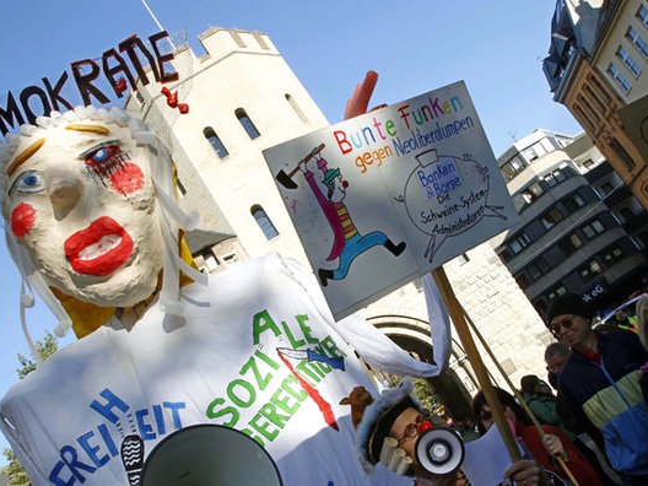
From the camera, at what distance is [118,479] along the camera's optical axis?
8.35 ft

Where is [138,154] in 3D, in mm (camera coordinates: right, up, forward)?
(-962, 460, 3098)

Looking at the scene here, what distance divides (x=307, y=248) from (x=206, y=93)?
14280 millimetres

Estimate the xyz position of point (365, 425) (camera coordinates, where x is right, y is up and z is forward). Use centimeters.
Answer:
(16, -72, 239)

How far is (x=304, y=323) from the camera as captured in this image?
9.43ft

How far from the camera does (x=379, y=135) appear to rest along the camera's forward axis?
102 inches

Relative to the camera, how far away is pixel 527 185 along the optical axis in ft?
146

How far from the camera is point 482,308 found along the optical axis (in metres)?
14.4

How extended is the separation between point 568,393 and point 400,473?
60.6 inches

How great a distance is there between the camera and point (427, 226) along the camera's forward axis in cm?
254

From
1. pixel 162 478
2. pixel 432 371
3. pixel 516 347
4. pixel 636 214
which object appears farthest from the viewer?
pixel 636 214

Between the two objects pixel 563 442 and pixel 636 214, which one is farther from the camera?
pixel 636 214

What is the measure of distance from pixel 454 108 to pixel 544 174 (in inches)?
1736

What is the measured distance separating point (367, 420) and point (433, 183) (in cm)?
104

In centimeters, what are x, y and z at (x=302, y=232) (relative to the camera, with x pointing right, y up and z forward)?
(-9, 4, 243)

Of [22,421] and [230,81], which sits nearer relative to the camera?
[22,421]

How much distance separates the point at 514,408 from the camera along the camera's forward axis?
10.7 ft

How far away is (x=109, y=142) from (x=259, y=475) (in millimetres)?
1795

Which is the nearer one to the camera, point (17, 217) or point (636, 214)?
point (17, 217)

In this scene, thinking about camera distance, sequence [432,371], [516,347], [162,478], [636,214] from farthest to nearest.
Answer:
[636,214]
[516,347]
[432,371]
[162,478]

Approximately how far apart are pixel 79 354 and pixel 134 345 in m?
0.29

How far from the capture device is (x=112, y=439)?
2.61 meters

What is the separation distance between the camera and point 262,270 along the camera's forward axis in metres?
3.01
